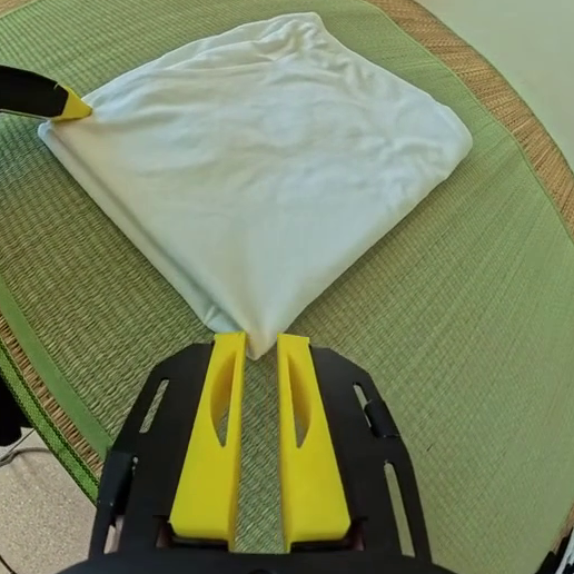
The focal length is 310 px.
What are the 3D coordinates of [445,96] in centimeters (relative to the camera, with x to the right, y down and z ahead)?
(26.9, -33.4, 44.9)

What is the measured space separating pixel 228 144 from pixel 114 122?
0.108m

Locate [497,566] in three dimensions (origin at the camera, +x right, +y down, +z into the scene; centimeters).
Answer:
(26.8, 31.3, 21.7)

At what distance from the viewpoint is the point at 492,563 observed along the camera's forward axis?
0.216 meters

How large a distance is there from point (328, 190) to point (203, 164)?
0.378 ft

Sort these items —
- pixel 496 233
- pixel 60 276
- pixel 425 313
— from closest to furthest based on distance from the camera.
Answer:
pixel 60 276, pixel 425 313, pixel 496 233

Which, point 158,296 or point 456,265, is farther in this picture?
point 456,265

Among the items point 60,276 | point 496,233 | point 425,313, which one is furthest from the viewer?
point 496,233

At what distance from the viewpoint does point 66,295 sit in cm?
19.4

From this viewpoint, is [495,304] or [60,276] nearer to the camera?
[60,276]

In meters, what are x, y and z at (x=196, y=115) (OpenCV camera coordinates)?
(-0.083, -0.168, 0.272)

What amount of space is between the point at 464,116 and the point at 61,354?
0.631 meters

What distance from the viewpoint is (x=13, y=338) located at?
17.5 centimetres

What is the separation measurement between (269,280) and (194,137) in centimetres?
15.3

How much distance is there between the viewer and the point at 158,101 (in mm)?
266

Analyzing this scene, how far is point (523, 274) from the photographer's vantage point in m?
0.355

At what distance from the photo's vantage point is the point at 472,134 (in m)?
0.433

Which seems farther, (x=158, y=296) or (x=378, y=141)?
(x=378, y=141)

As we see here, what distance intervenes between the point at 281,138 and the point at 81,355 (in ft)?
0.862

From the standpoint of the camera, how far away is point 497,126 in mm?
490

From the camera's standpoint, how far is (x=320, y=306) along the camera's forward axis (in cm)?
24.5

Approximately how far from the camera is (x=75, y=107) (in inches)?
8.86
